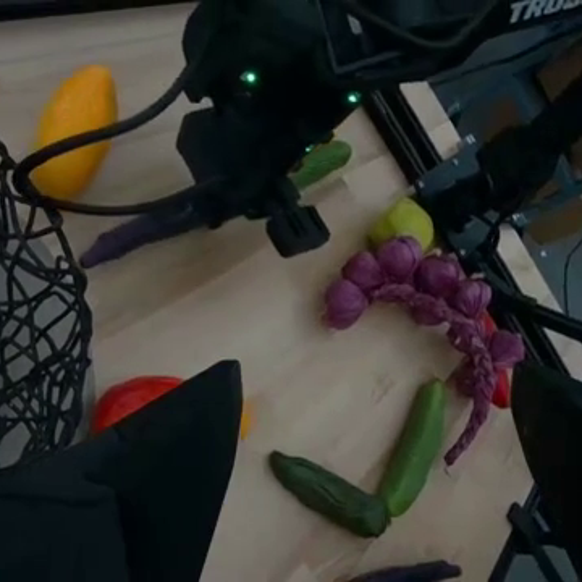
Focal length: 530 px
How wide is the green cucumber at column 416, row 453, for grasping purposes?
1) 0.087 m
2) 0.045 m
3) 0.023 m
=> 2)
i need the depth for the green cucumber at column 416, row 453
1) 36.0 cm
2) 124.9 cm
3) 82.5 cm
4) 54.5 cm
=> 4)
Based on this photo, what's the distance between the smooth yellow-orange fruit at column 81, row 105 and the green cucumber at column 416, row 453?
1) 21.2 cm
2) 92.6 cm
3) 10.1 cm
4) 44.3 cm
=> 4)
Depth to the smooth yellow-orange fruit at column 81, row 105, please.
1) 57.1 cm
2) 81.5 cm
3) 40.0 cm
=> 3)
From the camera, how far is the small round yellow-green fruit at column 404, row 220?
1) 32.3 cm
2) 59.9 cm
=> 2)
